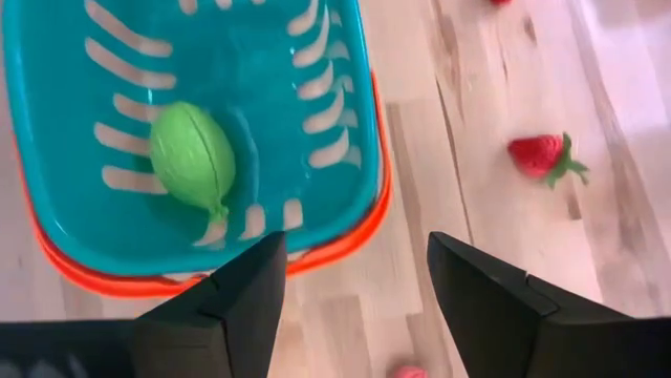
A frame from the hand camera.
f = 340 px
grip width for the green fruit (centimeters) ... 6
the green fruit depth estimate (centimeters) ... 20
